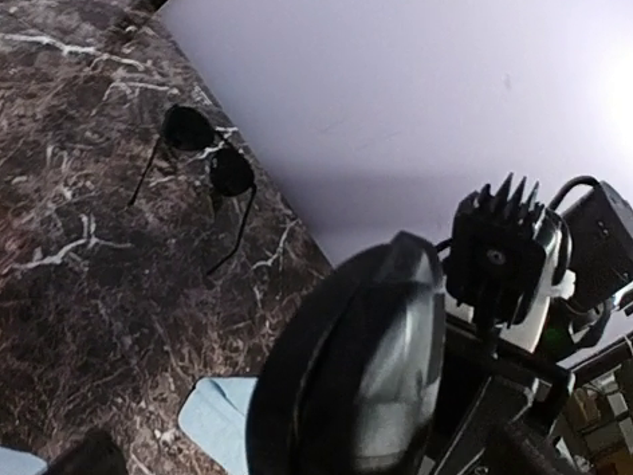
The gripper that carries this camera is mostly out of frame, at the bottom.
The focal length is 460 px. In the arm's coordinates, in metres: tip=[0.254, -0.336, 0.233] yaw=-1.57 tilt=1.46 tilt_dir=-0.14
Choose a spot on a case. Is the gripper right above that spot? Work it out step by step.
Case: at (348, 399)
Spot straight below the gripper: (308, 456)
Offset right in the picture ≈ -0.019 m (measured parallel to the ground, though from here the point appears right of the landing spot)
Offset up in the picture ≈ -0.004 m
Picture right, in the arm's axes = (cos(yaw), sin(yaw)) = (cos(-1.57), sin(-1.57)) = (0.001, -1.000)
Picture up, in the arm's axes = (-sin(yaw), cos(yaw)) = (1.000, 0.001)
Move = offset right × picture right + offset up × picture up = -0.019 × (0.001, -1.000) + (-0.004) × (1.000, 0.001) = (-0.004, 0.019) m
New position = tip + move = (0.254, -0.336) + (-0.004, 0.019) = (0.250, -0.317) m
Length of the move = √((-0.004)² + 0.019²) = 0.019 m
Lined up (within 0.02 m)? 0.019 < 0.02, so yes
